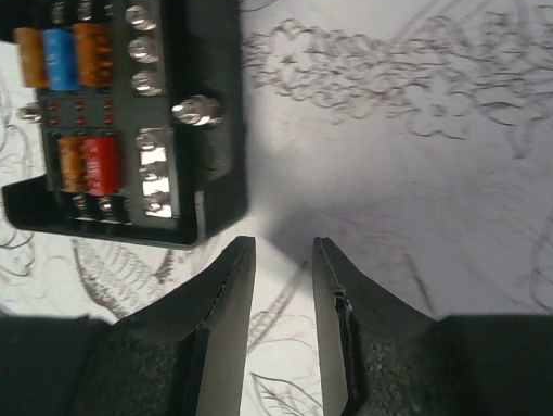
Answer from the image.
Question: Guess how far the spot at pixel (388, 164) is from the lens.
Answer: 13.9 cm

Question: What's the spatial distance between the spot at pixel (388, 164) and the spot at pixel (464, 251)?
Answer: 3.7 cm

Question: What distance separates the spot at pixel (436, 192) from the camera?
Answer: 13.5 cm

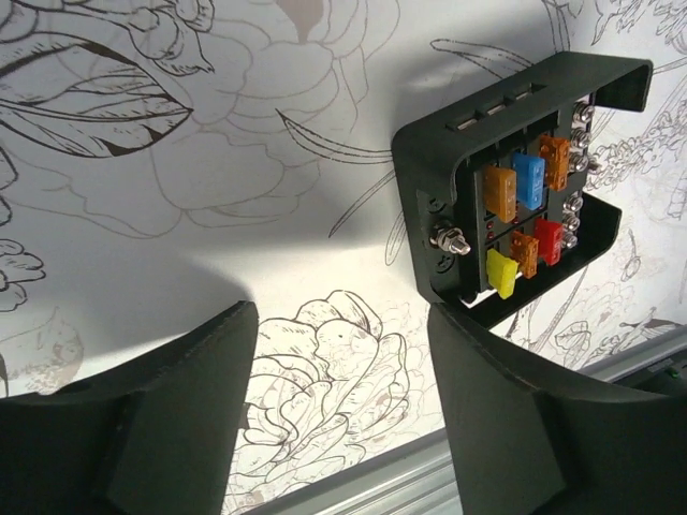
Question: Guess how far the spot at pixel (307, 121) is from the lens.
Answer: 12.9 cm

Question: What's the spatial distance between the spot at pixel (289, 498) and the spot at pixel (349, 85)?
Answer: 21.8 cm

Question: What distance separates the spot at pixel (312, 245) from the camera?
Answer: 15.2 cm

